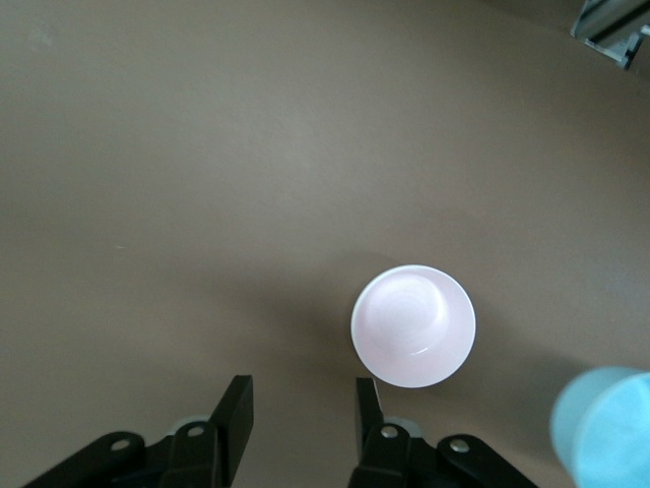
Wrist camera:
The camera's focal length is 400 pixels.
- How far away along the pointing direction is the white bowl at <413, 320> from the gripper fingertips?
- Roughly 24.2 centimeters ahead of the tips.
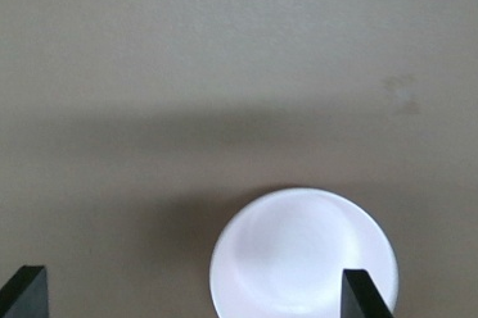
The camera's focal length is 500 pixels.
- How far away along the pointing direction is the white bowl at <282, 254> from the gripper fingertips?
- Roughly 19.0 centimeters ahead of the tips.
